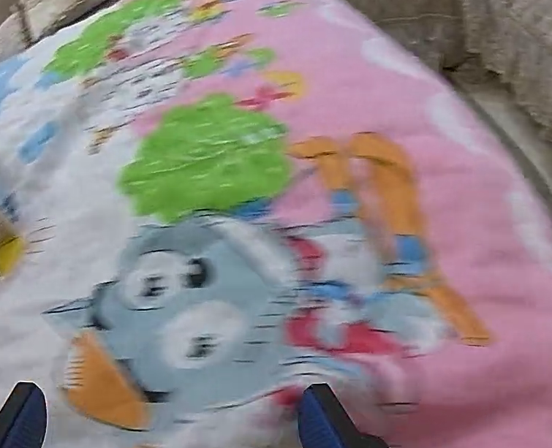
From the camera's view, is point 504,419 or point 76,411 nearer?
point 504,419

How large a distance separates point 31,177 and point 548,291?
0.958 ft

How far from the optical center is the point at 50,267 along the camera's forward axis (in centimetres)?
20.8

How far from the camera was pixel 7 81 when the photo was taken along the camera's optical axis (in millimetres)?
410

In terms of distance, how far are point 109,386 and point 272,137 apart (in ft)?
0.47

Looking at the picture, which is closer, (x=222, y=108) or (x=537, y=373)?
(x=537, y=373)

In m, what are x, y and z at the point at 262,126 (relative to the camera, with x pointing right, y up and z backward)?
(-0.006, 0.051, -0.237)

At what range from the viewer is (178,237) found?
0.654ft

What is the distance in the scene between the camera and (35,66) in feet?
1.35

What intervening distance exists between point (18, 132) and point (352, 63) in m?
0.25

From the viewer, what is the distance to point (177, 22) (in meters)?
0.37

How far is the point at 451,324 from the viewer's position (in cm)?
14.3

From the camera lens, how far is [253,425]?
119mm

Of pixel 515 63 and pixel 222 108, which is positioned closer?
pixel 222 108

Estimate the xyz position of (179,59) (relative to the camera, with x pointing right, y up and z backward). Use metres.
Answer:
(-0.066, 0.123, -0.314)

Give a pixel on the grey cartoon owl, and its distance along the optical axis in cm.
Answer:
(161, 298), 17.9 cm

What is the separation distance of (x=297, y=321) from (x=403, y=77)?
0.546 ft

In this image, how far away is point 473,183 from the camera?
0.19 metres
